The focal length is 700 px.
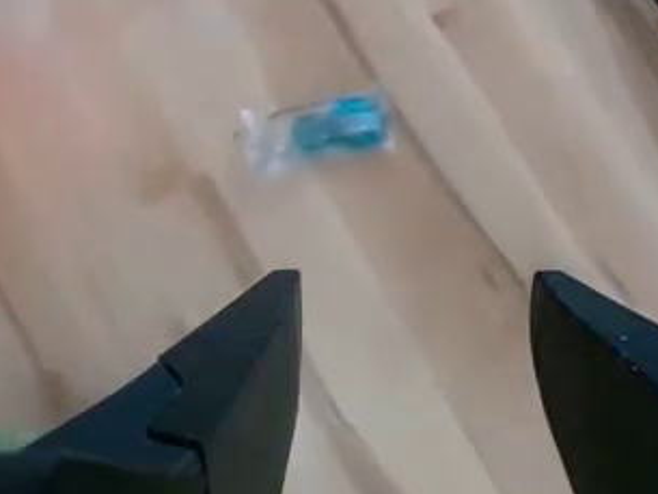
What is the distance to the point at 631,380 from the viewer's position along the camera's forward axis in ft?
0.241

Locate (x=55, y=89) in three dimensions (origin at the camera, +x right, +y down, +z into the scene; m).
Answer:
(-0.140, -0.081, 0.361)

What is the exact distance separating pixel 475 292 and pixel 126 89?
0.200 metres

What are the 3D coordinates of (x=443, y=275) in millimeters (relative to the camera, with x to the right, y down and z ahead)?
(53, 12, 324)

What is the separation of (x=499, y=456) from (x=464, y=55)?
0.186 metres

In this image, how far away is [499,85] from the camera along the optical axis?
32.9 cm

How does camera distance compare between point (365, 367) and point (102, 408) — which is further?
point (365, 367)

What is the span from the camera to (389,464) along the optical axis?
31.9 cm

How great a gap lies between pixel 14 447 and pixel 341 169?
20.2 centimetres

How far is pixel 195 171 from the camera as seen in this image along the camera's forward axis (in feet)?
1.135

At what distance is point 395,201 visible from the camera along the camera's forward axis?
0.330 m

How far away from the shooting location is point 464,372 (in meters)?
0.318

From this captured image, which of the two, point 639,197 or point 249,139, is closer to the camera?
point 639,197

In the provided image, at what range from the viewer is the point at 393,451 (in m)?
0.320

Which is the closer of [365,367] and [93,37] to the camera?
[365,367]

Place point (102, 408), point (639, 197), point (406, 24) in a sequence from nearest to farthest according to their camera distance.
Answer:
point (102, 408) → point (639, 197) → point (406, 24)

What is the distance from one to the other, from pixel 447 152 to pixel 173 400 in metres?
0.276

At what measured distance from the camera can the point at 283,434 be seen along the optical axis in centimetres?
9.3

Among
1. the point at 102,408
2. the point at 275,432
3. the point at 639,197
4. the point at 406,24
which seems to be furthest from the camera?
the point at 406,24

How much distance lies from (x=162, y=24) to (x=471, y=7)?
0.156m

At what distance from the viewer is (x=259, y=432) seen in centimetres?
8.1

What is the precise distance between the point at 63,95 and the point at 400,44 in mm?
173

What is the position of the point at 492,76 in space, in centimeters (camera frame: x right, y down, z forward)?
(7.9, -8.2, 33.0)
